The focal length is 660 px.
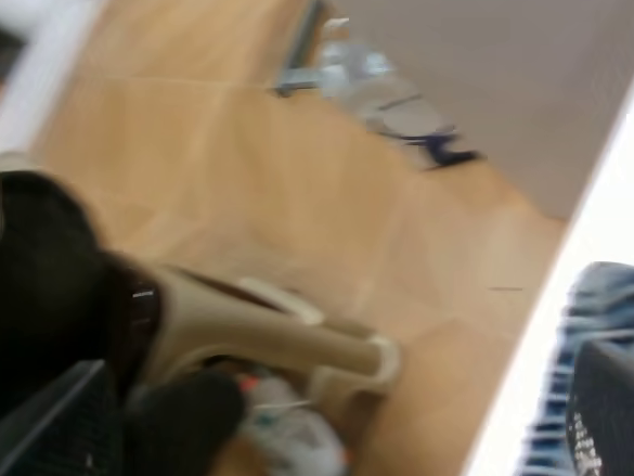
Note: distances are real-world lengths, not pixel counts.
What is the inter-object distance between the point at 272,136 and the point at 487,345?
2.346 feet

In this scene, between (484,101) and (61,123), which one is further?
(61,123)

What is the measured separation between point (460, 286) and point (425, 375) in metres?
0.13

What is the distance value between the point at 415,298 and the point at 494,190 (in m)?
0.20

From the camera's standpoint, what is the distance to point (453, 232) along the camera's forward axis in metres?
0.99

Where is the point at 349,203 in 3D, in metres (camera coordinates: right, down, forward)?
(0.059, -0.063, 1.188)

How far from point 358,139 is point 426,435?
1.877 ft

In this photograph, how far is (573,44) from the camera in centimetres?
46.9

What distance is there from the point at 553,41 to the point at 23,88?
1868 millimetres

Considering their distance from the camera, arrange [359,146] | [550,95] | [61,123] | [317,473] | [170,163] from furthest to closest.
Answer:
1. [61,123]
2. [170,163]
3. [359,146]
4. [317,473]
5. [550,95]

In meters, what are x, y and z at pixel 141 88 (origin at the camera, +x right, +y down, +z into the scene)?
(-0.490, -0.418, 1.848)

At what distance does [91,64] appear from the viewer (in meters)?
2.13

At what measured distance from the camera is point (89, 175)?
1.87 meters

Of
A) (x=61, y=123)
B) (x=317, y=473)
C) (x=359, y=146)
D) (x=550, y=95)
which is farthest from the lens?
(x=61, y=123)

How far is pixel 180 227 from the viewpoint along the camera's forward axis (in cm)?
150.2

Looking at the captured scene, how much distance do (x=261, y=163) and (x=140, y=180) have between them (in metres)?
0.44

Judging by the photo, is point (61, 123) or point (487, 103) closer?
point (487, 103)

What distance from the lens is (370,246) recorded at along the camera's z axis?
1106 millimetres

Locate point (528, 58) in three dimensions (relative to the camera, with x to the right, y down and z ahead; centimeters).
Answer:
(16.5, -14.1, 52.1)

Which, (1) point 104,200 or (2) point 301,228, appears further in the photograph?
(1) point 104,200

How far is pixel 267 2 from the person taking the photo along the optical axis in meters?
1.60

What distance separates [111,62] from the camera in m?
2.03

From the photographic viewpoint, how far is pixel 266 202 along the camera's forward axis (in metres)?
1.34
